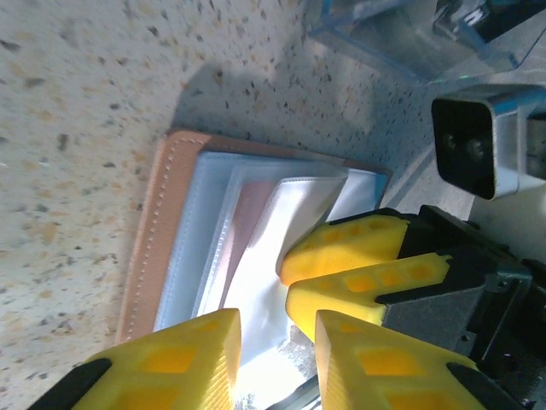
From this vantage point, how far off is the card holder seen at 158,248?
approximately 10.9 cm

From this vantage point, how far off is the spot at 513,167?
approximately 12.2 cm

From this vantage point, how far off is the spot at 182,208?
approximately 10.6 cm

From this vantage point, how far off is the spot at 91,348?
approximately 11.2 cm

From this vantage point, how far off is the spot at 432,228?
approximately 16.1 cm

